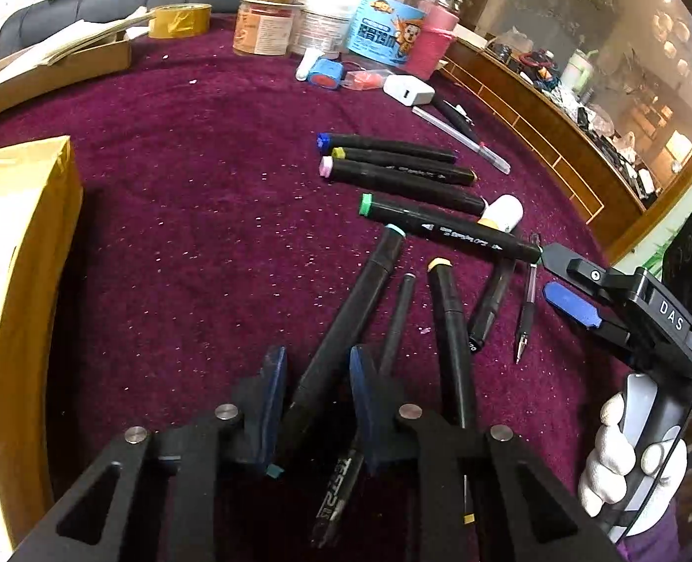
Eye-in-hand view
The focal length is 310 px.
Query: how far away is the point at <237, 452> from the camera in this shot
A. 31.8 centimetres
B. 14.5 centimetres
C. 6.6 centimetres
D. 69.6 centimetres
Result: C.
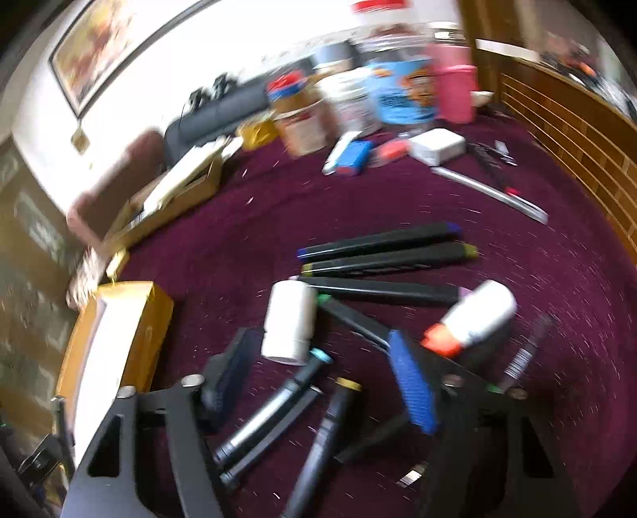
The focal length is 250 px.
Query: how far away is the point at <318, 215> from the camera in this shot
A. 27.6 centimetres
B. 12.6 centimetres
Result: A.
